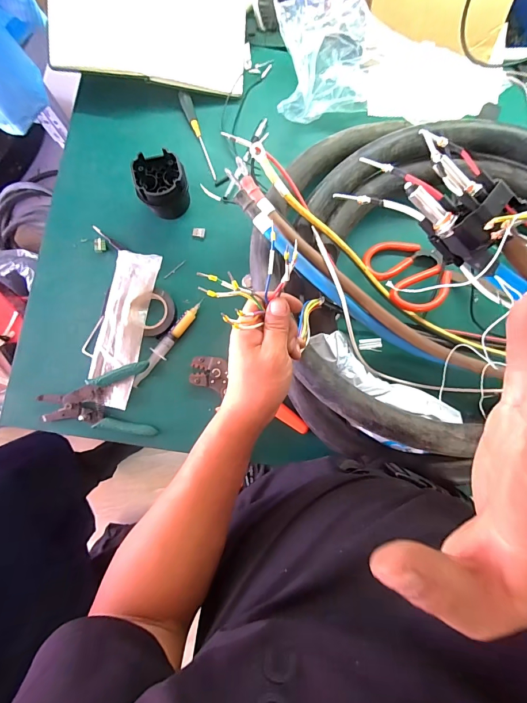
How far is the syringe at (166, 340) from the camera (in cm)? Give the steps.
Edge pixels: (196, 304), (134, 387)
Real span: about 15.1 cm
Apparent span = sqrt((196 - 134)^2 + (387 - 304)^2) = 104 px
Focal length: about 350 px
Distance from the camera = focal length * real span / apparent span = 350 * 15.1 / 104 = 50.8 cm
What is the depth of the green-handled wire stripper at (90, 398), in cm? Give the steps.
Edge pixels: (37, 399), (157, 432)
Real span: about 17.5 cm
Apparent span = sqrt((157 - 37)^2 + (432 - 399)^2) = 124 px
Distance from the camera = focal length * real span / apparent span = 350 * 17.5 / 124 = 49.4 cm
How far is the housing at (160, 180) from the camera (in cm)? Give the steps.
Edge pixels: (163, 149), (163, 219)
Real span: about 10.1 cm
Apparent span = 219 - 149 = 70 px
Distance from the camera = focal length * real span / apparent span = 350 * 10.1 / 70 = 50.5 cm
